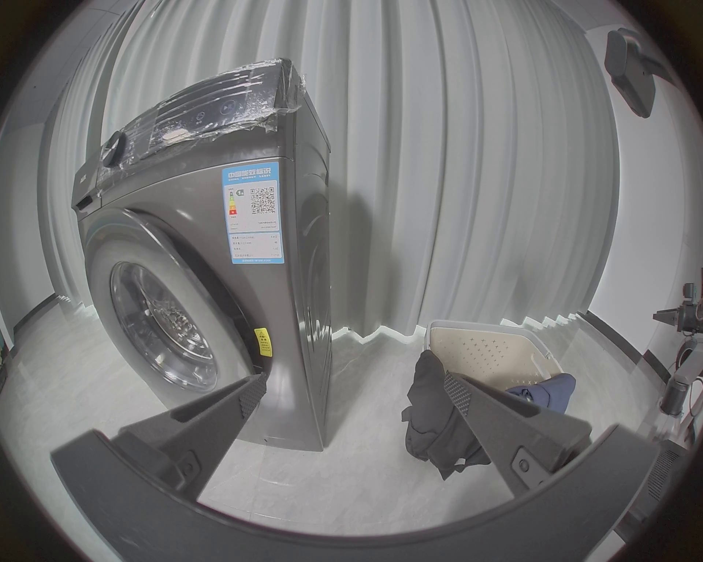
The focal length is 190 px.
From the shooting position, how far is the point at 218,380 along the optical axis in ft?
0.875

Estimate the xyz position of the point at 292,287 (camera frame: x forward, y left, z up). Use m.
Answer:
(0.223, 0.070, -0.009)

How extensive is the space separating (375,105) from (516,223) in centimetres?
85.0

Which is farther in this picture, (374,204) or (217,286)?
(374,204)

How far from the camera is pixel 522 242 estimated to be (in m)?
0.755

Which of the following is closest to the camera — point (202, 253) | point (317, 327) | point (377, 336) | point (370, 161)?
point (202, 253)

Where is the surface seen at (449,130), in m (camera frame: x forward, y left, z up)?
(0.603, -0.409, 0.621)

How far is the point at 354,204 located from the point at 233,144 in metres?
0.622

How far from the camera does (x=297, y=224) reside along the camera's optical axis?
216 mm

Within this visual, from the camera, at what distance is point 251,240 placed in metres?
0.195

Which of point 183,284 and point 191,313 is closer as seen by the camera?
point 183,284

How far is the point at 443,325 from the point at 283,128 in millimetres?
589

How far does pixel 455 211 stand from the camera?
0.725m

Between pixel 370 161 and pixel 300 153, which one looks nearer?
pixel 300 153

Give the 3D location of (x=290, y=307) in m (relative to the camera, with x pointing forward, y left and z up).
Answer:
(0.232, 0.075, -0.035)

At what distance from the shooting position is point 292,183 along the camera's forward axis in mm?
189

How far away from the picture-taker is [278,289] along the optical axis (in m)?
0.220

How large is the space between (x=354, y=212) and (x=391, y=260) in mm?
281

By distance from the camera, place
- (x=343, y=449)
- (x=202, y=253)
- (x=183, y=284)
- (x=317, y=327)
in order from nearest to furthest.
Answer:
(x=183, y=284) → (x=202, y=253) → (x=317, y=327) → (x=343, y=449)

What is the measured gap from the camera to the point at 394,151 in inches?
25.57

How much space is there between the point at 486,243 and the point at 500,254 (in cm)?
15.6

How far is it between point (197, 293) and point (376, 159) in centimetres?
67.6

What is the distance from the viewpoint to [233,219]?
0.185 m
